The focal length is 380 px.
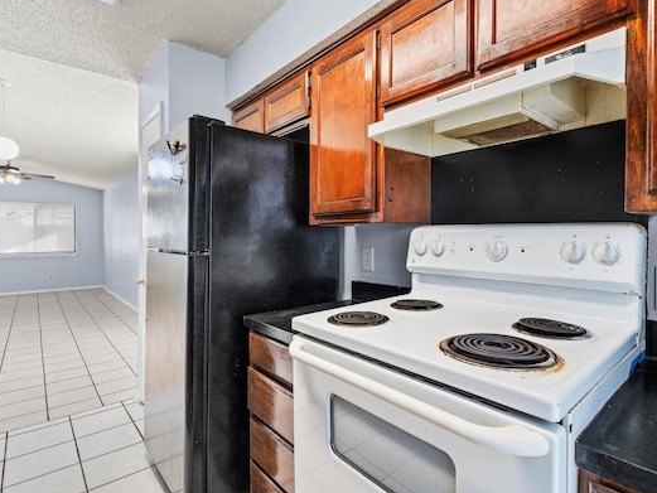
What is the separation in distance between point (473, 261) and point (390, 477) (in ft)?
2.47

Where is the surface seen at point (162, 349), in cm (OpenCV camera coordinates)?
(-76, 48, 181)

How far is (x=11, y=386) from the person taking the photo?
3.22 meters

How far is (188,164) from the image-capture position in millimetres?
1554

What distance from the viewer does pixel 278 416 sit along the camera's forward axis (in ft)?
4.61

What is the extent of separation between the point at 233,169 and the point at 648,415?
60.7 inches

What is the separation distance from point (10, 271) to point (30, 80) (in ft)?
22.0

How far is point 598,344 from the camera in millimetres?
840

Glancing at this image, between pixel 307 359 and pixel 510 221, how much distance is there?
0.89m

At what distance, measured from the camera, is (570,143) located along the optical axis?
3.90 feet

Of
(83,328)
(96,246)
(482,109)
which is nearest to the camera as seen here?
(482,109)

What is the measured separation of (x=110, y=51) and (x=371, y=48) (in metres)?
1.98

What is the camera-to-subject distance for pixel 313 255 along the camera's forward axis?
192 cm

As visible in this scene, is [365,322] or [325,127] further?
[325,127]

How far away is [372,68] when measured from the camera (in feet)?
4.78

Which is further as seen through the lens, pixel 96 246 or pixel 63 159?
pixel 96 246

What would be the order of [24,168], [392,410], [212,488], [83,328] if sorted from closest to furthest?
[392,410]
[212,488]
[83,328]
[24,168]

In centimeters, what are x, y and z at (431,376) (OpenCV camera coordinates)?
(22, 27, 77)

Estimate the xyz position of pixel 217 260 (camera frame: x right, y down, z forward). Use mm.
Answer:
(-451, 58, 1598)

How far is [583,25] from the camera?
880 millimetres

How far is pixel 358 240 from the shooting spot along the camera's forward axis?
1959 mm

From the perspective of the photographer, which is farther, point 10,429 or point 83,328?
point 83,328

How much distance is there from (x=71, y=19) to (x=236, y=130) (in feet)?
4.64
